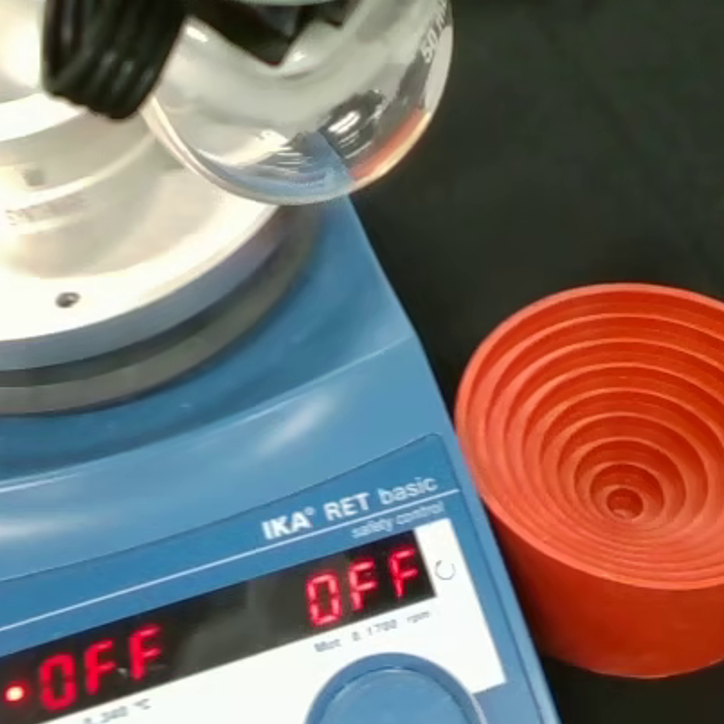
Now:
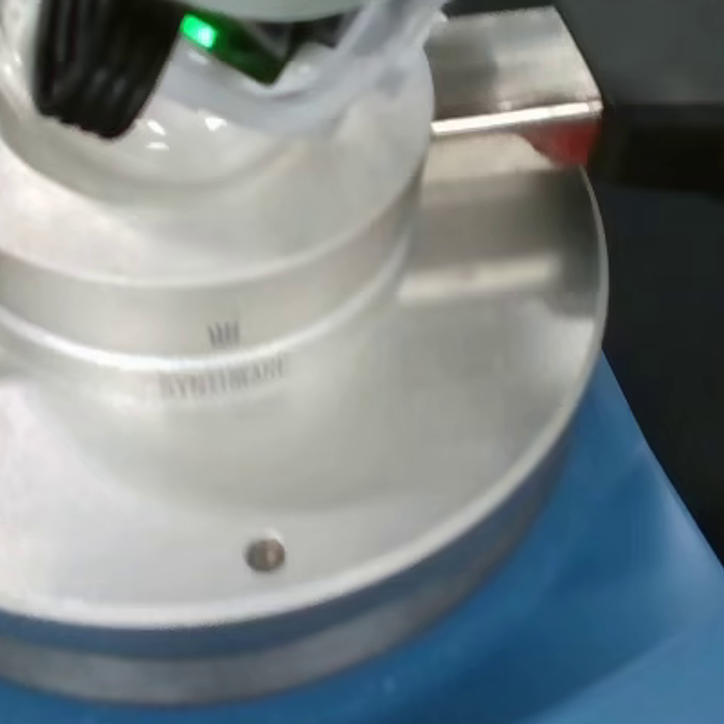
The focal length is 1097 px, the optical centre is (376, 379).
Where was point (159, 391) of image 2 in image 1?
[6, 220]
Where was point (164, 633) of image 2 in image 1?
[12, 350]
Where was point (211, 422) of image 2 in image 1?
[43, 238]
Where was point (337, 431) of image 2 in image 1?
[120, 237]
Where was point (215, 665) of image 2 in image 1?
[58, 385]
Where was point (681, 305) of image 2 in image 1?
[482, 207]
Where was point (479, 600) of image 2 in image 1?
[248, 356]
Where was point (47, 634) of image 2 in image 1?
out of view
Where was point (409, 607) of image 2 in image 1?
[182, 347]
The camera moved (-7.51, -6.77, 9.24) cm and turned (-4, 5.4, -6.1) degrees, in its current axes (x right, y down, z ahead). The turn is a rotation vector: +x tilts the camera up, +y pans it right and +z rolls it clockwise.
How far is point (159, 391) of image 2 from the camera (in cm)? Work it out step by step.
Same point in image 1: (6, 220)
Lens distortion: small
Without the rotation = (6, 220) rotated by (4, -5.4, 6.1) degrees = (-95, 87)
Disparity in y = 87 - 391 = -304 px
Pixels from centre = 87 - 379 = -292 px
Depth = (focal length × move down - pixels from centre × move ahead) / disparity = (1097 × (-6.77) - (-292) × 9.24) / (-304) = (-7426.69 - (-2698.08)) / (-304) = -4728.61 / (-304) = 15.6 cm
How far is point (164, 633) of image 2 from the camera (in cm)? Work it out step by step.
Same point in image 1: (12, 350)
Lens distortion: small
Without the rotation = (12, 350) rotated by (4, -5.4, 6.1) degrees = (-100, 225)
Disparity in y = 225 - 633 = -408 px
Pixels from centre = 225 - 379 = -154 px
Depth = (focal length × move down - pixels from centre × move ahead) / disparity = (1097 × (-6.77) - (-154) × 9.24) / (-408) = (-7426.69 - (-1422.96)) / (-408) = -6003.73 / (-408) = 14.7 cm
